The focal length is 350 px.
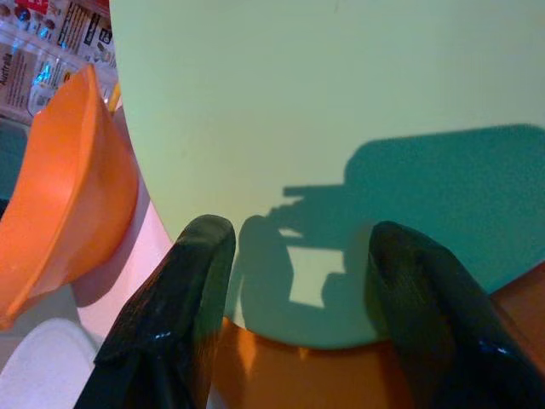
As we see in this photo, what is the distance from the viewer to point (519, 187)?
0.09 metres

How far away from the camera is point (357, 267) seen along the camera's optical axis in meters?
0.11

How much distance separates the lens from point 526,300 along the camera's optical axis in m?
0.08

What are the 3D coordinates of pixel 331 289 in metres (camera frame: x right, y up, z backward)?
(0.019, -0.028, -0.114)

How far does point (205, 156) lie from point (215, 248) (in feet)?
0.30

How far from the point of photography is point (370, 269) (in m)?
0.10

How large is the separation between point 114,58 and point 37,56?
6.5cm

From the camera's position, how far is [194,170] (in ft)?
0.55

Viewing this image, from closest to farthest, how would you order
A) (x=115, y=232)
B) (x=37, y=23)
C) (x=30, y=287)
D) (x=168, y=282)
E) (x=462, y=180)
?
(x=168, y=282) → (x=462, y=180) → (x=30, y=287) → (x=115, y=232) → (x=37, y=23)

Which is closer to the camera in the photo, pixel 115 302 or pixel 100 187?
pixel 100 187

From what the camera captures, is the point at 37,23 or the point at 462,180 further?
the point at 37,23

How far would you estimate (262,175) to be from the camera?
13.2 centimetres

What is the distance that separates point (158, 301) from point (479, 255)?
0.258ft

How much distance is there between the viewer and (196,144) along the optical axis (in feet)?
0.56

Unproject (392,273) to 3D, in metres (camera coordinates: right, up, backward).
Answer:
(0.029, -0.017, -0.086)

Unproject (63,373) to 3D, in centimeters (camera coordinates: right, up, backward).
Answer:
(-9.5, -7.6, -15.6)

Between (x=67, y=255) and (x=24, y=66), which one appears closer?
(x=67, y=255)

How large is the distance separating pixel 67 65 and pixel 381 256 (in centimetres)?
34.8

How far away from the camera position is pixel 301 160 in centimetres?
12.7

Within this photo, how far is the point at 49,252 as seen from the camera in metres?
0.17

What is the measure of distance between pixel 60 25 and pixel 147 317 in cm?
34.7

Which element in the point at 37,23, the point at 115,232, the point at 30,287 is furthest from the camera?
the point at 37,23

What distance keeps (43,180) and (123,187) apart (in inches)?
5.52
